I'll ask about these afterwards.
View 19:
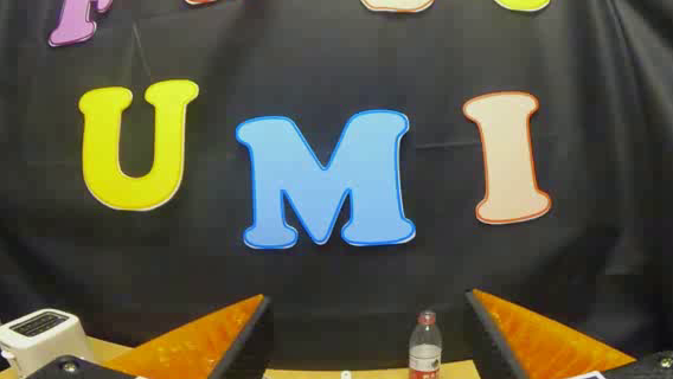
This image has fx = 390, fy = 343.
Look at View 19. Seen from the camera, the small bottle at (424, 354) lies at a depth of 0.624 meters.
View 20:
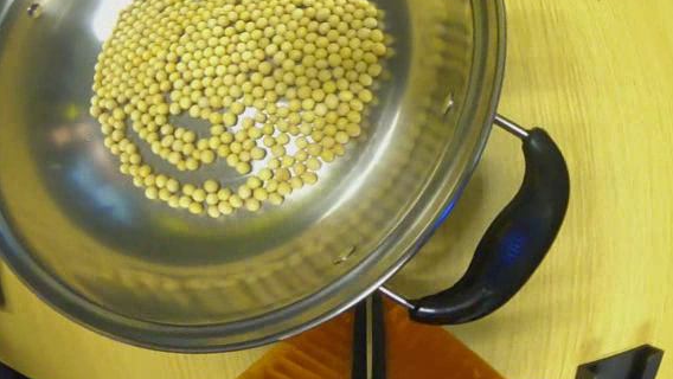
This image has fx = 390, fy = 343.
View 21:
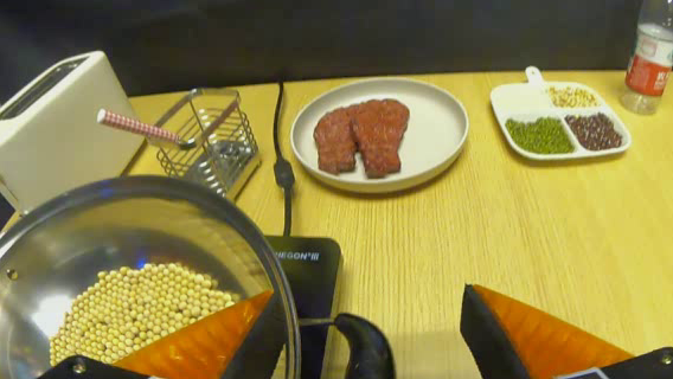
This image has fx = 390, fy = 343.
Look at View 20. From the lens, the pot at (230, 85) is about 0.184 meters away.
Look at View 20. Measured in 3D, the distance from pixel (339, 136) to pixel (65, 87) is 0.186 meters.
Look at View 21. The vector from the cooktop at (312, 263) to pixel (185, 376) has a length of 0.204 meters.
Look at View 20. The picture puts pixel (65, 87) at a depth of 0.194 meters.
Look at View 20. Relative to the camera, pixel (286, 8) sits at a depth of 0.180 meters.
